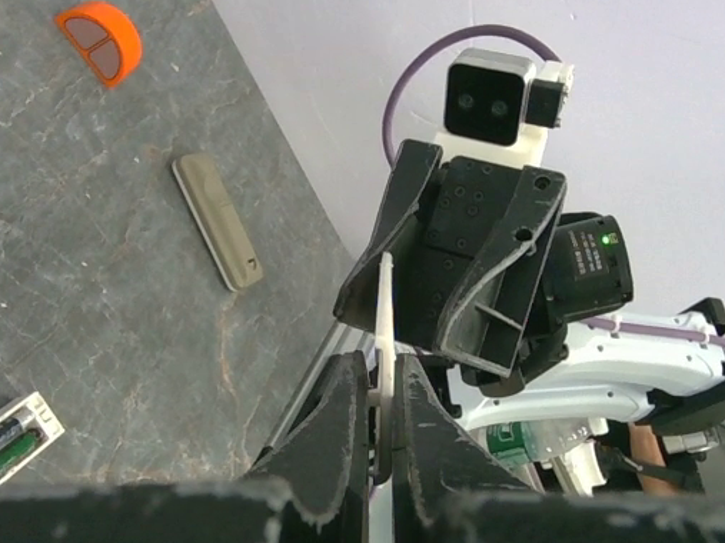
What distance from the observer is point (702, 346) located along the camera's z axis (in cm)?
50.3

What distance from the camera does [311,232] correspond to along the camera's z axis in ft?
2.52

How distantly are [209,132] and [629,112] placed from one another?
0.48 metres

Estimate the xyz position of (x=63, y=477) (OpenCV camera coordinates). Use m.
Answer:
(-0.181, 0.126, 0.379)

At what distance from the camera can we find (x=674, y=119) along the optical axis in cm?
70.6

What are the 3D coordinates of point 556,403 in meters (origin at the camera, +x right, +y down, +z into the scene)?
(0.175, 0.119, 0.546)

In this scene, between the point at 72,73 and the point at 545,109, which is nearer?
the point at 545,109

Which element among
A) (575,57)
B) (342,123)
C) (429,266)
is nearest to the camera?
(429,266)

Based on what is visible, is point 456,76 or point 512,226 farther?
point 456,76

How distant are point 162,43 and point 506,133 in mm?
430

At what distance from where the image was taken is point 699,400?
0.53m

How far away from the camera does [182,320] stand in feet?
1.70

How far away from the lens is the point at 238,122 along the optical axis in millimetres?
701

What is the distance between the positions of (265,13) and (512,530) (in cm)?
81.8

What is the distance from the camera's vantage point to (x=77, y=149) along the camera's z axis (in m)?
0.48

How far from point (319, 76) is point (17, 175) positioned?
1.453ft

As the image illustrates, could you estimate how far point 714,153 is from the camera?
71.0 cm

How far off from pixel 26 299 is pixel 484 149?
0.30 meters

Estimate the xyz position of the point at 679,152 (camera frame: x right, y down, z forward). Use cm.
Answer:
(37.8, -14.2, 72.0)

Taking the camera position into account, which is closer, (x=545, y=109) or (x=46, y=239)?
(x=545, y=109)

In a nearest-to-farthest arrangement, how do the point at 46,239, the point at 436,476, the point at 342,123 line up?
1. the point at 436,476
2. the point at 46,239
3. the point at 342,123

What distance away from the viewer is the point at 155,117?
1.879ft
